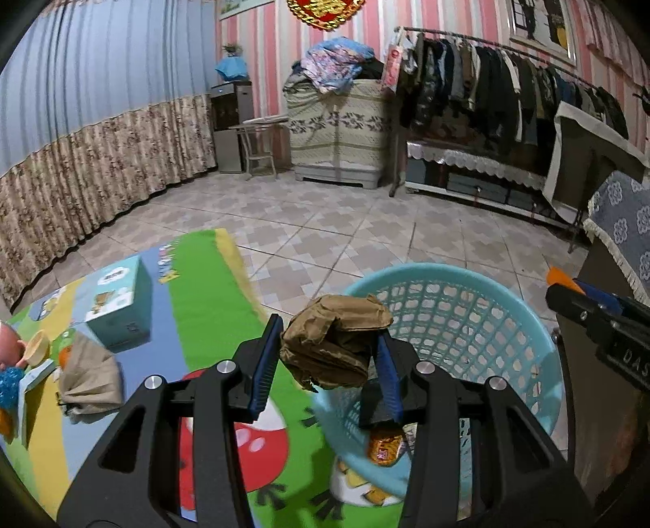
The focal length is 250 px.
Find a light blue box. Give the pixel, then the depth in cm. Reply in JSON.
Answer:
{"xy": [118, 301], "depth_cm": 19.6}

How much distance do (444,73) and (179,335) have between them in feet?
6.14

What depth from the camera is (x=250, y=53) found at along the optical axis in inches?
77.74

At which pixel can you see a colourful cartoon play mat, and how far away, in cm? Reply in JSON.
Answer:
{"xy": [203, 293], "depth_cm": 27.8}

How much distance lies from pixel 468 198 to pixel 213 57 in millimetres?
3098

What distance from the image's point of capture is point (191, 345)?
21.3 cm

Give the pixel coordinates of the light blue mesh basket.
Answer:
(467, 280)

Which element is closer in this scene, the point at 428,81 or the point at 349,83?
the point at 428,81

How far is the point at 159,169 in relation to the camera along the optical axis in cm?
206.1

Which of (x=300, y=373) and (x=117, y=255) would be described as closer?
(x=300, y=373)

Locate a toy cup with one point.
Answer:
[37, 349]

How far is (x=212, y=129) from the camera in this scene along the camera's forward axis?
2.43m

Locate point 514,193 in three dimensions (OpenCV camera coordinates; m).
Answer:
(1.478, -0.510, 1.502)

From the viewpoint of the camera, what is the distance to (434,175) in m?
1.73

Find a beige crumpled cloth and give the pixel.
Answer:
(87, 374)

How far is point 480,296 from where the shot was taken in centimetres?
26.3

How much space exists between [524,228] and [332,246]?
57.82 inches

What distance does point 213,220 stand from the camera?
1571mm

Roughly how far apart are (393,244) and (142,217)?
2.00 m

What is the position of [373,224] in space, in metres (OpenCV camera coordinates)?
(0.283, -0.197, 1.448)

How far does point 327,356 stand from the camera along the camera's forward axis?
0.294 ft

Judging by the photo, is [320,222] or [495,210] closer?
[320,222]

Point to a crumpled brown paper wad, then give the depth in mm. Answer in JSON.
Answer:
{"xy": [333, 339], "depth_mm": 94}
